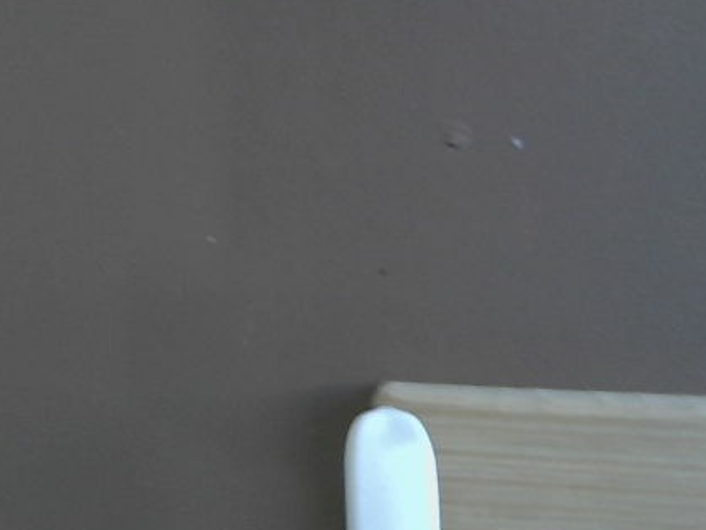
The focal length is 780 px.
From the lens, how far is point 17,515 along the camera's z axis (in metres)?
0.23

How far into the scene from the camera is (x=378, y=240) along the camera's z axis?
212mm

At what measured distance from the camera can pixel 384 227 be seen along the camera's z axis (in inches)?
8.35

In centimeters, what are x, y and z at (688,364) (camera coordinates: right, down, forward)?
(8.5, 2.5, 20.0)

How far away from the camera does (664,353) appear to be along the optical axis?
0.20 m

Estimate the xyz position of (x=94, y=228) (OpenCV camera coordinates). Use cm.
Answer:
(-7.6, -1.1, 22.5)

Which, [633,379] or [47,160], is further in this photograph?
[47,160]

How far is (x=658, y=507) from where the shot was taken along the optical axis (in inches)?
7.24

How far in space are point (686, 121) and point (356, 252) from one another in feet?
0.30

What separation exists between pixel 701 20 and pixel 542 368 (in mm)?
97

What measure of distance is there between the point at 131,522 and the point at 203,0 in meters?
0.15

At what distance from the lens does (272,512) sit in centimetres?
21.7

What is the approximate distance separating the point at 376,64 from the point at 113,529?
0.15 meters

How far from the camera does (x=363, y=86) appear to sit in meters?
0.21

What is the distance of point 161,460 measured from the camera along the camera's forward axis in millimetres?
223

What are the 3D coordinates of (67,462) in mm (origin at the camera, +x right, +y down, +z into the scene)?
(-84, 58, 227)

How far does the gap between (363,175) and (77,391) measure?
4.15 inches

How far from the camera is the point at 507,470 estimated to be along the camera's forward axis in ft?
0.62

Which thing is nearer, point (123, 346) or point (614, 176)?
point (614, 176)

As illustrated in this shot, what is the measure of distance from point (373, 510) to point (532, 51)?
124 millimetres
